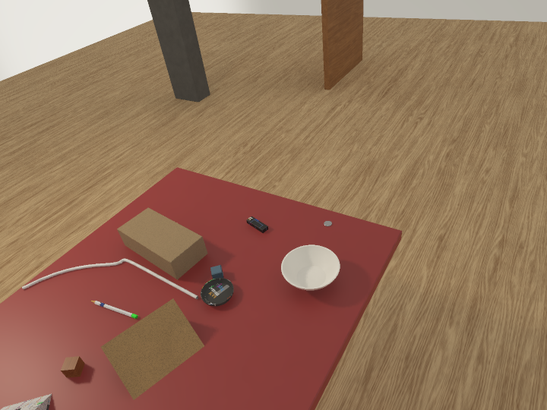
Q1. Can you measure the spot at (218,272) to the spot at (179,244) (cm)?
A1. 10.7 centimeters

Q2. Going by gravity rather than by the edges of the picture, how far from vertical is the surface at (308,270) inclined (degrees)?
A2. 90°

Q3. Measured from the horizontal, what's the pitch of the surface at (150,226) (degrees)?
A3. 0°

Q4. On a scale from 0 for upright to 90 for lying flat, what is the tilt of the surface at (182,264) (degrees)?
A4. 0°

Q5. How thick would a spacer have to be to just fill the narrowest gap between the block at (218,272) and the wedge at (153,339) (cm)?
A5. 10.1 centimeters

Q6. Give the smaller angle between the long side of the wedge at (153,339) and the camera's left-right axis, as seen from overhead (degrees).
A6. 40°

